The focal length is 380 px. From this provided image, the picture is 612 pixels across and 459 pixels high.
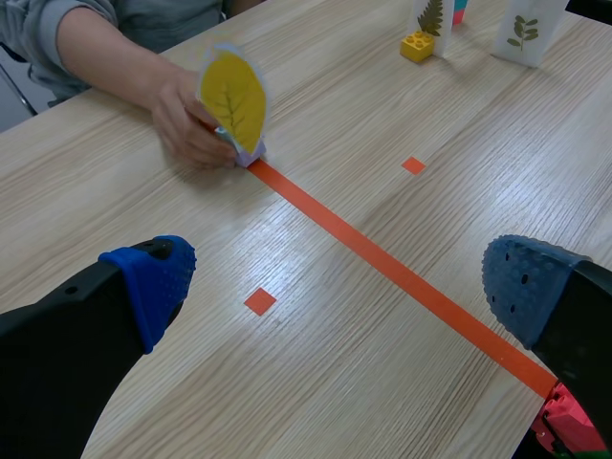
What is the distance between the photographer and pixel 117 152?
427 mm

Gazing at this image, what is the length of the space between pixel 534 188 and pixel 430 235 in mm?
128

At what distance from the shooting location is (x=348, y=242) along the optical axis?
0.351 metres

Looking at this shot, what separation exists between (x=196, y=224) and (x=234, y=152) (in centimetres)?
8.5

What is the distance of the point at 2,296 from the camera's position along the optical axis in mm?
330

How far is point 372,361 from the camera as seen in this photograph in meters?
0.290

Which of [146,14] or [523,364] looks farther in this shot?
[146,14]

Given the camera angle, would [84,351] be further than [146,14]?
No

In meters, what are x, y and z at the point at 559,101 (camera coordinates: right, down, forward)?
(0.306, -0.166, 0.454)

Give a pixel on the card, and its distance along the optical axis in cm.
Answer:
[232,101], 31.6 cm

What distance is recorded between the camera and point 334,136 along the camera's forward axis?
1.415 ft

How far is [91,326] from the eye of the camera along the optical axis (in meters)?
0.075

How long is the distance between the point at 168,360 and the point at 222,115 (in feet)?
0.679

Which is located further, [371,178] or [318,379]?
[371,178]

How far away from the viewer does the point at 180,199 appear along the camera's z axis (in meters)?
0.386

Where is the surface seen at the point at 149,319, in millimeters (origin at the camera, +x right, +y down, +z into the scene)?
(-40, 20, 93)

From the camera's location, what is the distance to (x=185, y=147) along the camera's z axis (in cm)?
38.5

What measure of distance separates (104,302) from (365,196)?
0.323 metres
